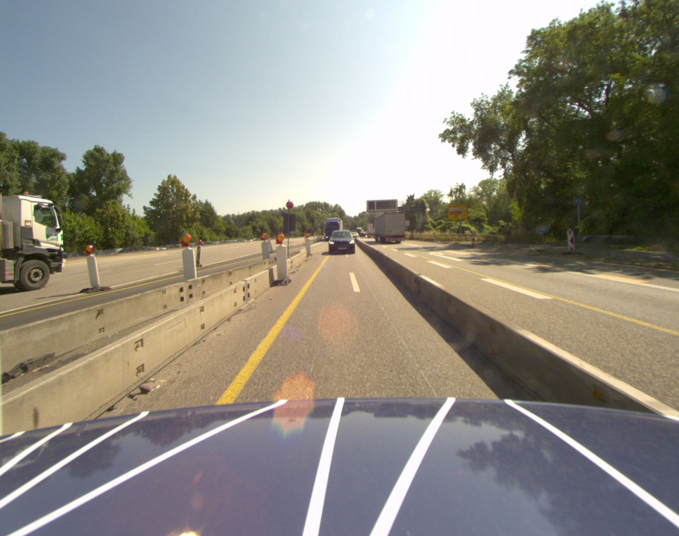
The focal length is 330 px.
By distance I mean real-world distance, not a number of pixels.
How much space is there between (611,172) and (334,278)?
1999 centimetres

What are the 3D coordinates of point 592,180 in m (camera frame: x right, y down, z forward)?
(16.47, -5.73, 20.76)

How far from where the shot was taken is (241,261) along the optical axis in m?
21.9

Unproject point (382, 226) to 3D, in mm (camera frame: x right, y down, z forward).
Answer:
(5770, -5787, 44263)

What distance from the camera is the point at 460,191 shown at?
5654cm

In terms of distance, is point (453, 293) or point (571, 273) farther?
point (571, 273)

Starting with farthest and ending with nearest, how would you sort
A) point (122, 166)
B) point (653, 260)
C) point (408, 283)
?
1. point (122, 166)
2. point (653, 260)
3. point (408, 283)

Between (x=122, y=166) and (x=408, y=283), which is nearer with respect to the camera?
(x=408, y=283)

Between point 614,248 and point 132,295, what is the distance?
21886 millimetres

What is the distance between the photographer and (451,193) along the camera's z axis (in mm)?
56658

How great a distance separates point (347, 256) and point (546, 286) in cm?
1357

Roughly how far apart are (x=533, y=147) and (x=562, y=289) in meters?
26.1

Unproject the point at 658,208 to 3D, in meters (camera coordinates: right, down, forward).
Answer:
(17.34, -3.25, 17.46)

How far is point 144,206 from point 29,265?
4765 cm

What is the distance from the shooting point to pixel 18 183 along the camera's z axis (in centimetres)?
5599

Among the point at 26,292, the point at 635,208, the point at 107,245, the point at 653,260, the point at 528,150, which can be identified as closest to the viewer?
the point at 26,292

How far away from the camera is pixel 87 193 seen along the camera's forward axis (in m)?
75.4

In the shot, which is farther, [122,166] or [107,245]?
[122,166]

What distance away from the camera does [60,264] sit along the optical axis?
1244 centimetres

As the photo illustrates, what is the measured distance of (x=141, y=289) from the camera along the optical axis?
454 inches

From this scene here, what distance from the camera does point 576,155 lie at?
22.3m

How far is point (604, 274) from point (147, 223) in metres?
56.9

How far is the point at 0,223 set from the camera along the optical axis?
35.3ft
